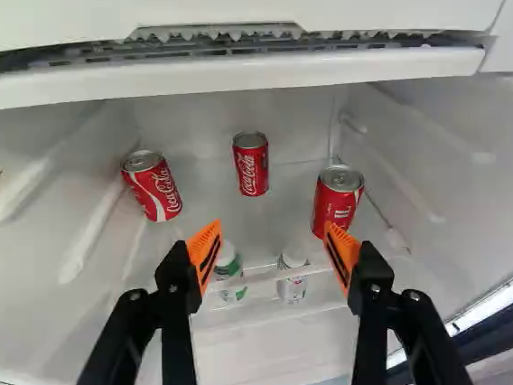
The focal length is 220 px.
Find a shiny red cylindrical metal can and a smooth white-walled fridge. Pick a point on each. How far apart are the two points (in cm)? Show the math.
Shiny red cylindrical metal can: at (251, 163), depth ≈ 34.2 cm
Smooth white-walled fridge: at (445, 126), depth ≈ 22.6 cm
Gap in the image plane ≈ 21.9 cm
Depth gap = 34.2 - 22.6 = 11.6 cm
Distance = √(gap in the image plane² + depth gap²) = √(21.9² + 11.6²) = 24.8 cm
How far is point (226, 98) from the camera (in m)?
0.382
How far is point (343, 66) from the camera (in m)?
0.131
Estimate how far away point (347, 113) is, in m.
0.418
